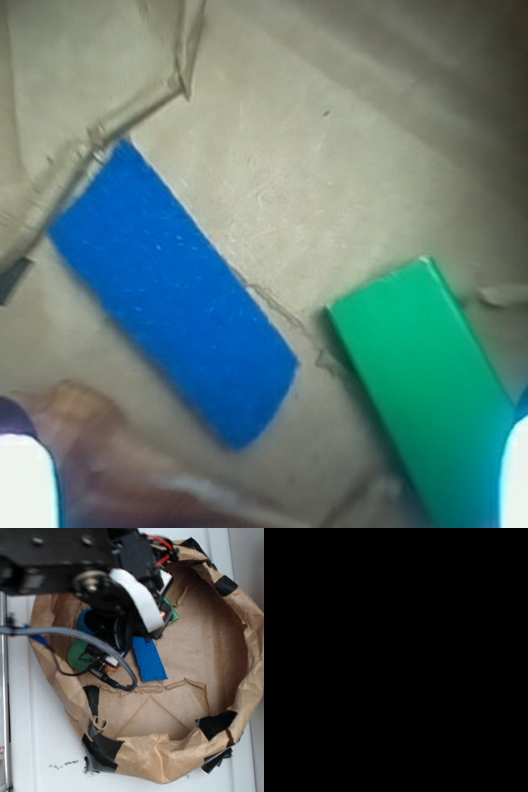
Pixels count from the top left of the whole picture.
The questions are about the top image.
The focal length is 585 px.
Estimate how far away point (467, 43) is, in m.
0.164
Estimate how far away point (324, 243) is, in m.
0.160
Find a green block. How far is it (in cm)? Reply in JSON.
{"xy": [424, 380], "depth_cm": 14.1}
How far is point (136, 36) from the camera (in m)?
0.165
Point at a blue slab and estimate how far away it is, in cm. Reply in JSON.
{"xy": [175, 292], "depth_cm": 13.6}
